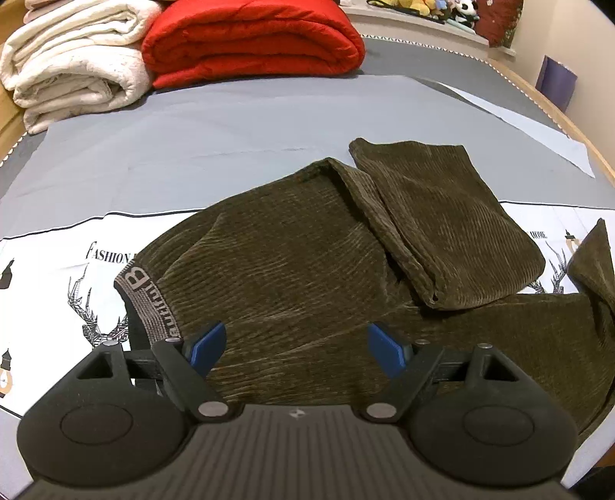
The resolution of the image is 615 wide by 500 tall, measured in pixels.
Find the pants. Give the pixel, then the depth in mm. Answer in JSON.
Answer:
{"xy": [276, 268], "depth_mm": 304}

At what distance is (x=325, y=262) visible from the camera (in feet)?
1.018

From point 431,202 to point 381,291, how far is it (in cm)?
14.6

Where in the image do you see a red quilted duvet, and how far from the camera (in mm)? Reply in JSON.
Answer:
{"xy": [254, 38], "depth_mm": 520}

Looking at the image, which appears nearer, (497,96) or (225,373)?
(225,373)

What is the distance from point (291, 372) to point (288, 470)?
0.667ft

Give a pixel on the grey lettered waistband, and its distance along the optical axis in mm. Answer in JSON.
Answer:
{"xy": [147, 303], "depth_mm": 264}

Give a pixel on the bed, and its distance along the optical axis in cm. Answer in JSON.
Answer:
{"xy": [230, 127], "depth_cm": 48.7}

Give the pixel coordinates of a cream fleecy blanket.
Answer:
[72, 65]

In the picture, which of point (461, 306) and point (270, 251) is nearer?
point (461, 306)

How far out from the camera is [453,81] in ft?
2.257

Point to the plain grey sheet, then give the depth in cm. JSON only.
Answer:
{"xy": [191, 146], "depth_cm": 45.5}

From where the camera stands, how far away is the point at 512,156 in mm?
477

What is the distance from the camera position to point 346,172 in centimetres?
35.1

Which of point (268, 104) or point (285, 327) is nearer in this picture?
point (285, 327)

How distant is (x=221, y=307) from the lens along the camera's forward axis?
0.279 meters

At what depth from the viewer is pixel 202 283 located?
0.947ft

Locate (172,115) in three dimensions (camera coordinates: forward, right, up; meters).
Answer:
(0.528, -0.284, 0.309)

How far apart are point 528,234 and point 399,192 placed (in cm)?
24.4

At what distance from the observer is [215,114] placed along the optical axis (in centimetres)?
52.0

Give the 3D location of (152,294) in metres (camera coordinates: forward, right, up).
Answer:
(0.272, -0.158, -0.040)

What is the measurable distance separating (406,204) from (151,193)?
36.9 cm

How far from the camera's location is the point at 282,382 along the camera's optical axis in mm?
230
